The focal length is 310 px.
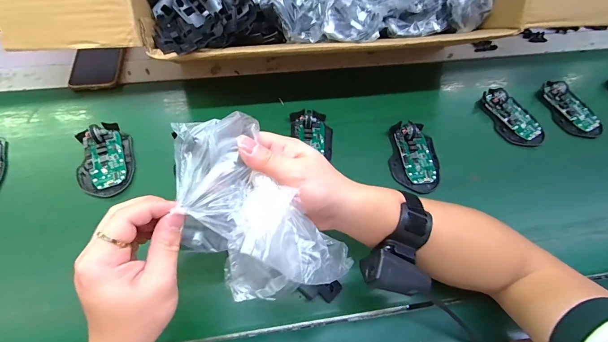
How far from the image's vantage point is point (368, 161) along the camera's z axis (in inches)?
20.34

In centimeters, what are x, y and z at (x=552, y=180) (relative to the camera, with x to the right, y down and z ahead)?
(38.9, 1.5, 49.1)

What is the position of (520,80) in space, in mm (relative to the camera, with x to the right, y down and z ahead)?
(392, -165, 569)

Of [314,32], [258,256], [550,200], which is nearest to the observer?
[258,256]

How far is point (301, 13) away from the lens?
1.461ft

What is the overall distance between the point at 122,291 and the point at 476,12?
1.801 ft

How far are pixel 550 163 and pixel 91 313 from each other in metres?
0.623

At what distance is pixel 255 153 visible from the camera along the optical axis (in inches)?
11.27

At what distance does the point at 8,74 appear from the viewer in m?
0.509

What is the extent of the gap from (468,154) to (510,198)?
0.093 metres

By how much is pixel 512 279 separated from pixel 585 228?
0.783 ft

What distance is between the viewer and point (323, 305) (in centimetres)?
38.6

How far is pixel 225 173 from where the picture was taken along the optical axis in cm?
28.8

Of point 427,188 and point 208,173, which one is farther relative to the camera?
point 427,188

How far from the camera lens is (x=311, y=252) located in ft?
0.910

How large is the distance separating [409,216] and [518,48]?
0.519 metres

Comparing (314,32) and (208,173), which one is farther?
(314,32)

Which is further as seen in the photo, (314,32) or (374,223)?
(314,32)

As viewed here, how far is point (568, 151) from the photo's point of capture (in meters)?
0.508

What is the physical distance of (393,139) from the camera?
49.3 cm

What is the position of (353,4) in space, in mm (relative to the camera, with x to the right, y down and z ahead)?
(66, -222, 419)

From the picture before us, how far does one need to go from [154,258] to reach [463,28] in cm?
49.3

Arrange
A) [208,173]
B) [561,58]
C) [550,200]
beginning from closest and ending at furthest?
[208,173], [550,200], [561,58]
